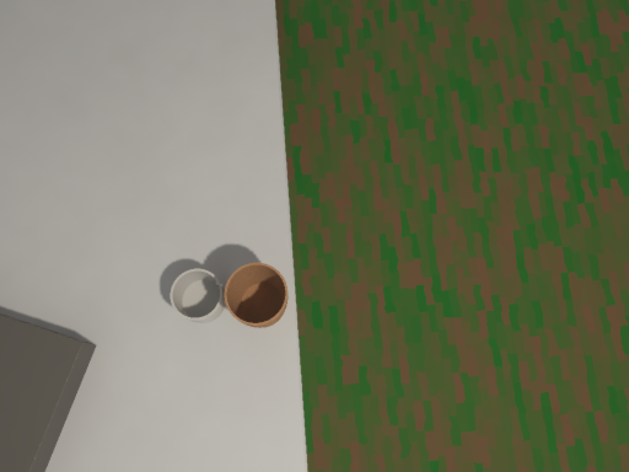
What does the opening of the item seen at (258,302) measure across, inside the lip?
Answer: 48 millimeters
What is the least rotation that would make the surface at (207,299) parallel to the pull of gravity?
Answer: 90°
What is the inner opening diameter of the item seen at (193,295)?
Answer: 41 millimeters
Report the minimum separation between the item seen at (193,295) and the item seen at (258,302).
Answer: 8 millimeters
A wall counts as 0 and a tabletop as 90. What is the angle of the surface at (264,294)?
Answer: 90°
